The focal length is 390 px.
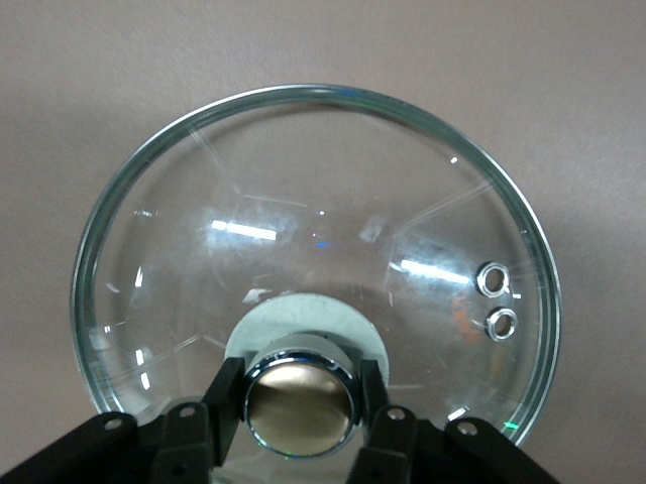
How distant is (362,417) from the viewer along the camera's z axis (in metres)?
0.143

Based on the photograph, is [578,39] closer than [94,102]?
Yes

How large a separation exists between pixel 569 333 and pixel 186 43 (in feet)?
0.804

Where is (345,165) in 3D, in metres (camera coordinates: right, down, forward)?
(0.010, -0.040, 0.193)

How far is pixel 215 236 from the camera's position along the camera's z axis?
211 millimetres

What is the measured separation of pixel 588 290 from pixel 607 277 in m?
0.011

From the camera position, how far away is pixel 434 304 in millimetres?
207

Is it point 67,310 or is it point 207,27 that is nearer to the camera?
point 207,27

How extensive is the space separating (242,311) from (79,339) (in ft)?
0.288

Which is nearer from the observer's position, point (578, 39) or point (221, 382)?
point (221, 382)

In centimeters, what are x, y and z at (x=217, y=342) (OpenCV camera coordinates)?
(-6.1, 5.4, 21.9)

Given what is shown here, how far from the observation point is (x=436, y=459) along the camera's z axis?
10.4 centimetres

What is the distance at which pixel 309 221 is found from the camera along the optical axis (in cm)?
20.4

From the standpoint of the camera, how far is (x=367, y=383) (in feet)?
0.456

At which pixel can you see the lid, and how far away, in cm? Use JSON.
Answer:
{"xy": [303, 203], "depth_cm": 20.2}

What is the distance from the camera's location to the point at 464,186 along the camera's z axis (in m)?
0.192

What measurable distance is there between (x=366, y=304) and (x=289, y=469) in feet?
0.374

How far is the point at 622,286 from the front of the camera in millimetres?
198
